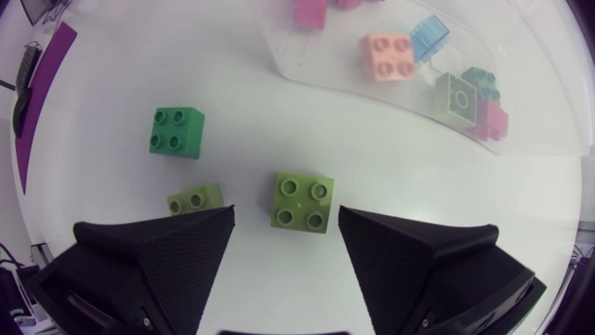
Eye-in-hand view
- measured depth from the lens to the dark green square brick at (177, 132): 4.7 inches.
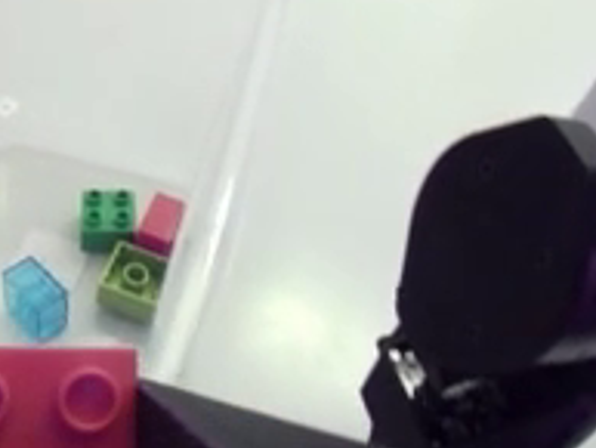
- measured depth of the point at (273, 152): 19.3 inches.
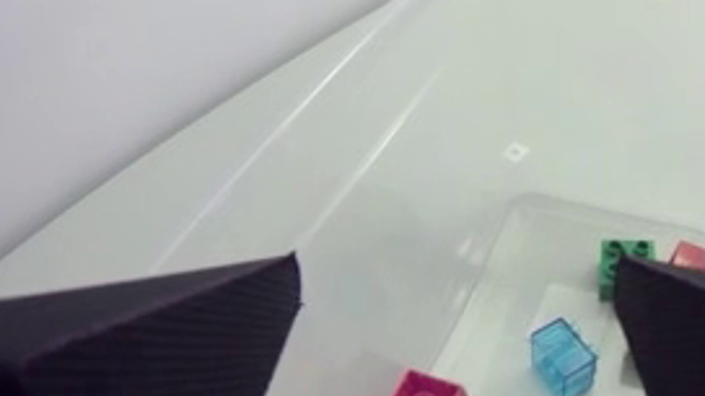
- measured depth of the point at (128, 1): 18.5 inches.
